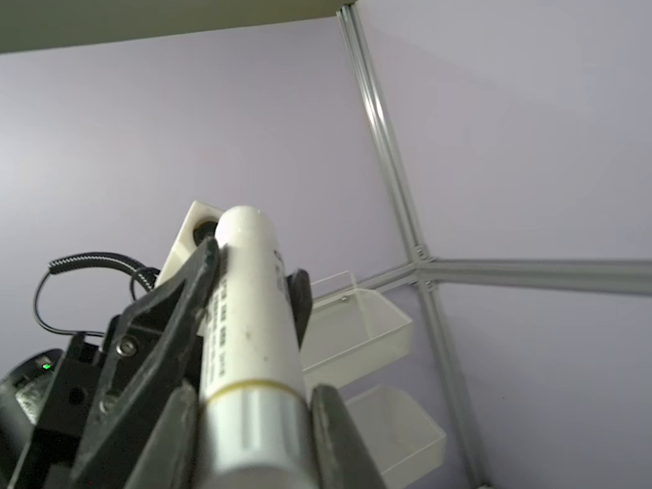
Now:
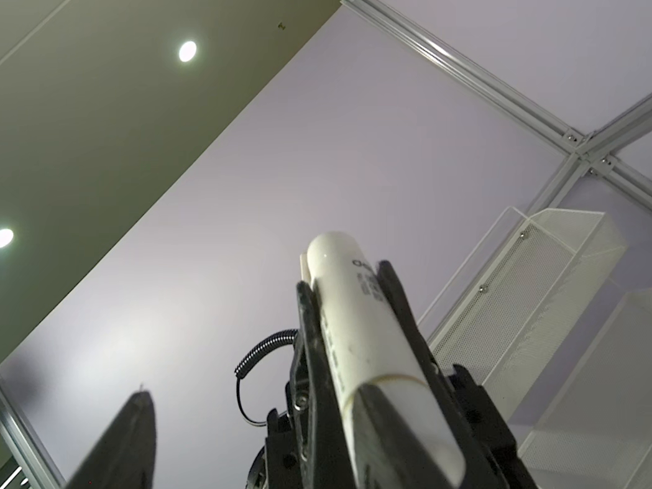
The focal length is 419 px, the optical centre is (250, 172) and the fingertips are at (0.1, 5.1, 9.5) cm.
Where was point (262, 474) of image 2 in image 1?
[30, 382]
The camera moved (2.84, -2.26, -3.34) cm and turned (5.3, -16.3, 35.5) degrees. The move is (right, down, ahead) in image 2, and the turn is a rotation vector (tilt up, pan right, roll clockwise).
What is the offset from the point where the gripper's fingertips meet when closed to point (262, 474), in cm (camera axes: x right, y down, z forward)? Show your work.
Match in image 1: (30, 382)
Lens distortion: small, but non-square pixels can throw off triangulation
Estimated depth ≈ 25.4 cm
Right of the camera ≈ 0.7 cm
Down from the camera ≈ 17.1 cm
From the fingertips = (right, down, depth) - fingertips = (0.7, 17.1, 25.4) - (0.1, 5.1, 9.5) = (0.6, 12.0, 15.9) cm
If I closed now, would that point be between the fingertips? no
